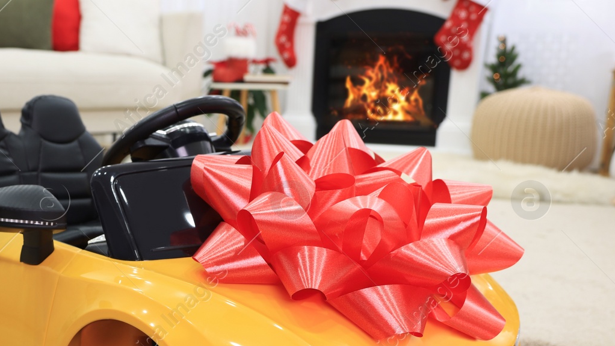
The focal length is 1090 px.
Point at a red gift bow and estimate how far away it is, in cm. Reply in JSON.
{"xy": [352, 231], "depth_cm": 115.2}
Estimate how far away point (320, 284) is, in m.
1.156
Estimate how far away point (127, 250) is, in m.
1.298
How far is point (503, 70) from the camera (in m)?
4.626
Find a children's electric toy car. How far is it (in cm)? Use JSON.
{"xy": [155, 337], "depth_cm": 117.7}
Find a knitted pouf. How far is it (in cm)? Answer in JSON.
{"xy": [535, 128], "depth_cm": 387.4}
